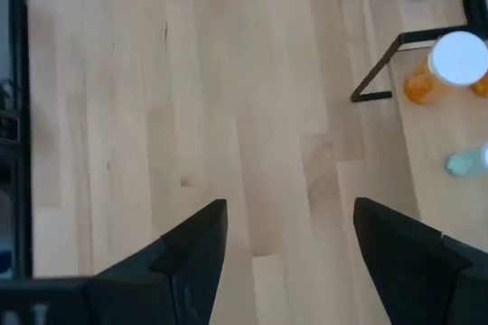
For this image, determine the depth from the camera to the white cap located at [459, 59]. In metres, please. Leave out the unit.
0.234

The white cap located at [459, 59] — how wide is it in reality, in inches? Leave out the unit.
1.7

